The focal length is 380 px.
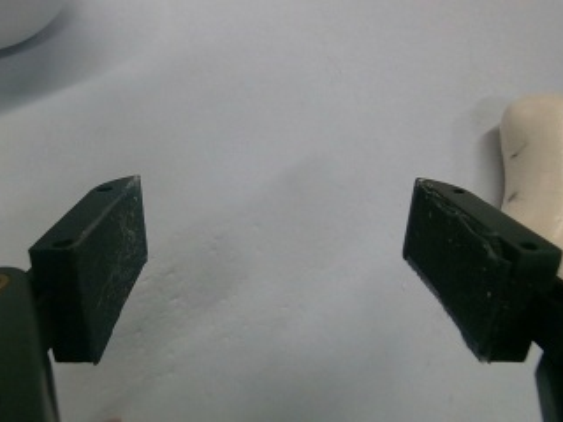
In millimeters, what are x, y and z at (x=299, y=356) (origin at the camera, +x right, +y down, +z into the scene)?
(6, 51, 135)

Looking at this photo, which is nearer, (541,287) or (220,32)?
(541,287)

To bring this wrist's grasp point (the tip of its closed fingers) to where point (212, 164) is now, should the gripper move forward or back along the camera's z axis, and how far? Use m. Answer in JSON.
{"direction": "forward", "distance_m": 0.047}

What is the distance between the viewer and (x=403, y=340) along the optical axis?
0.481 ft

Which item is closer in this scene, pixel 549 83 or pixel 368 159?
pixel 368 159

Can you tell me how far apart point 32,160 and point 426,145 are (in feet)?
0.557

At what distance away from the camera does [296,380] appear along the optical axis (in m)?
0.132

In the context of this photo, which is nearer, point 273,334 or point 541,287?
point 541,287

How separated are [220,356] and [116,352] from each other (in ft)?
0.113

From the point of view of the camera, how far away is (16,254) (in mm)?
125

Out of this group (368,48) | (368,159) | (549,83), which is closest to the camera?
(368,159)

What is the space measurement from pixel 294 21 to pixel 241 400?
0.574 ft

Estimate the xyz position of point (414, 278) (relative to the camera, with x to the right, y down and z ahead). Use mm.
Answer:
(53, 27, 157)

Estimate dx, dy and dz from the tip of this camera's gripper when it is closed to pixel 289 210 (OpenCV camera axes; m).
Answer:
(0.007, 0.004, 0.048)

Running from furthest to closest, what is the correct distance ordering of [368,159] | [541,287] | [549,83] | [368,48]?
1. [549,83]
2. [368,48]
3. [368,159]
4. [541,287]

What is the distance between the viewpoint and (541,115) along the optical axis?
170 millimetres

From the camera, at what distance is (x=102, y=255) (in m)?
0.078

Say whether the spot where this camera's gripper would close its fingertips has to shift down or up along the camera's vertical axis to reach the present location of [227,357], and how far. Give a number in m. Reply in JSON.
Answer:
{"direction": "down", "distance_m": 0.055}

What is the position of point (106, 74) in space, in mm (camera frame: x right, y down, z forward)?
(-76, -59, 159)

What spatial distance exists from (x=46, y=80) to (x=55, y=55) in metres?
0.014

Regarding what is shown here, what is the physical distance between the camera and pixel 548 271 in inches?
2.93

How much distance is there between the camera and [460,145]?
19.0 centimetres

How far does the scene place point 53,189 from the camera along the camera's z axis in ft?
0.446

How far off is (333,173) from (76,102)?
0.111 m

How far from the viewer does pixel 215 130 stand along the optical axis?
161mm

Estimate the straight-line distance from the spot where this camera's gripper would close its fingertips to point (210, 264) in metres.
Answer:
0.046
